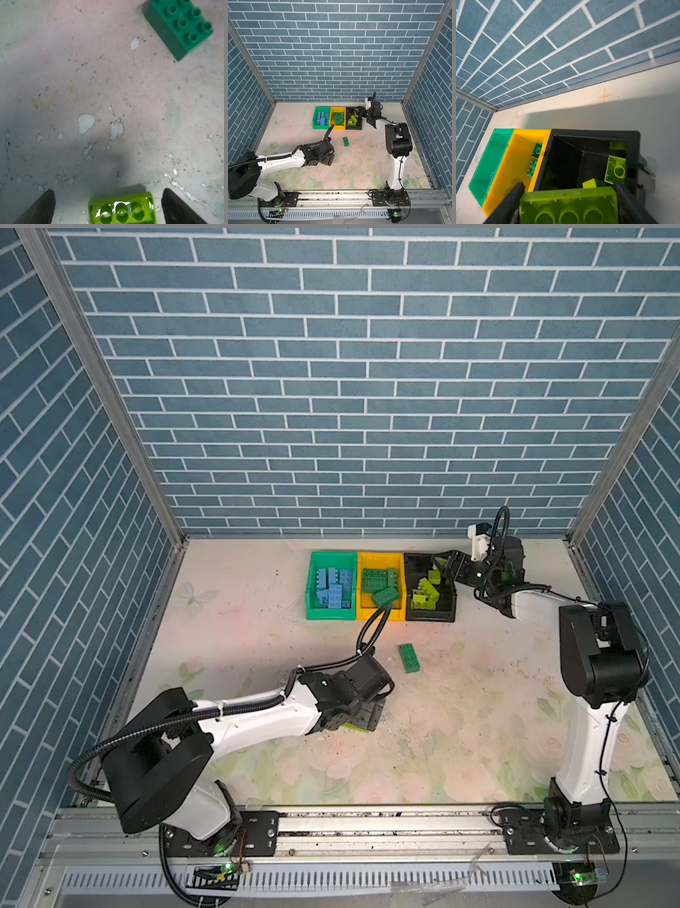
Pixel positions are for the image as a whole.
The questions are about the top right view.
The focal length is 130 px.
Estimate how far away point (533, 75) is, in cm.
38.9
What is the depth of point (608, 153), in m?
0.20
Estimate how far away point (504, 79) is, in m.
0.45
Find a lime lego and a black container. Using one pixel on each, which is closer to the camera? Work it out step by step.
Lime lego: at (569, 205), depth ≈ 7.5 cm
Black container: at (595, 133), depth ≈ 14.7 cm
Compare the depths: 7.5 < 14.7
Closer to the camera: lime lego
